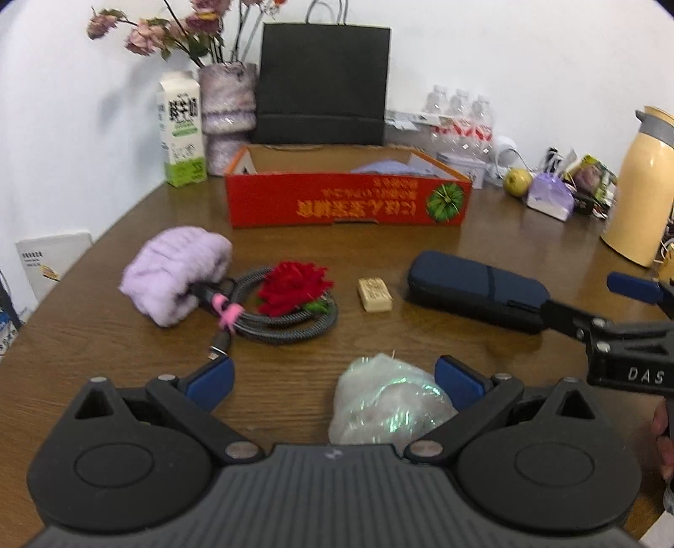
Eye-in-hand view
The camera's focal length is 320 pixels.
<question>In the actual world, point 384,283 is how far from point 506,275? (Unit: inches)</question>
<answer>Around 4.7in.</answer>
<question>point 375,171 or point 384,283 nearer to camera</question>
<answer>Point 384,283 is closer.</answer>
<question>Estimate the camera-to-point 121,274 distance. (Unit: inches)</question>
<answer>Looks like 11.4in.</answer>
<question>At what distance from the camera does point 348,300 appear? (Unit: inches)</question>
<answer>The camera is 10.8in from point 348,300.</answer>
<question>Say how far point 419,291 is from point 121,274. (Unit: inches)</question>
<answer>Around 12.1in.</answer>
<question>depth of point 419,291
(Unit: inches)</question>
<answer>Maybe 10.1in.</answer>
